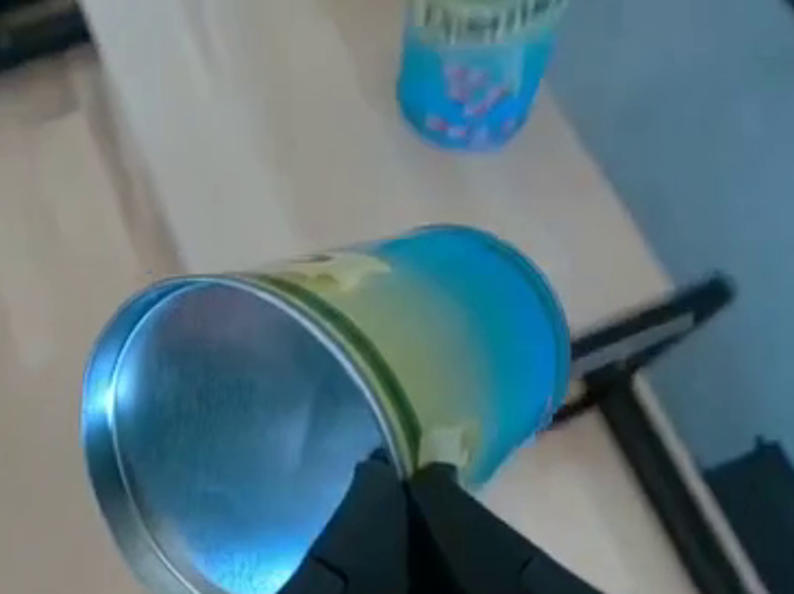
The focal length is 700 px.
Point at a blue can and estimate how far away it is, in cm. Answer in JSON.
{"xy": [479, 38], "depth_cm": 26.8}
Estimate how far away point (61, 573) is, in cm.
42.3
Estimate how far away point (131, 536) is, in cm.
13.1
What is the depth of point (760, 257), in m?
1.406
